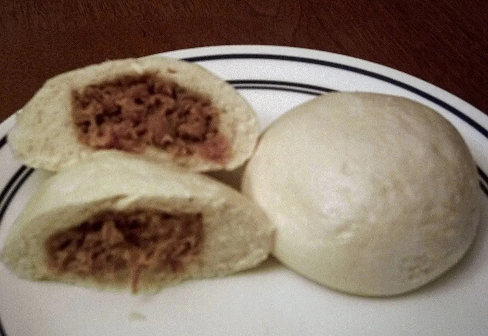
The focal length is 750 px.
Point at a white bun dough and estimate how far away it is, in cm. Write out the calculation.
Location: (367, 192)
Edge pixels: (251, 159), (476, 225)
Size in the image = √((476 − 251)² + (225 − 159)²) = 234 px
True size ≈ 7.7 cm
Distance = focal length × true size ÷ size in the image = 750 × 7.7 ÷ 234 = 24.7 cm
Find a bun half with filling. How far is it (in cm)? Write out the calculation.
Location: (137, 116)
Edge pixels: (16, 118), (256, 116)
Size in the image = √((256 − 16)² + (118 − 116)²) = 240 px
True size ≈ 8.4 cm
Distance = focal length × true size ÷ size in the image = 750 × 8.4 ÷ 240 = 26.2 cm
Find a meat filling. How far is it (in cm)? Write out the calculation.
Location: (148, 117)
Edge pixels: (72, 104), (226, 138)
Size in the image = √((226 − 72)² + (138 − 104)²) = 158 px
True size ≈ 5.5 cm
Distance = focal length × true size ÷ size in the image = 750 × 5.5 ÷ 158 = 26.1 cm
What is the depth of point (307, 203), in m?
0.248
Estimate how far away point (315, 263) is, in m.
0.248
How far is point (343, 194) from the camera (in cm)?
24.4
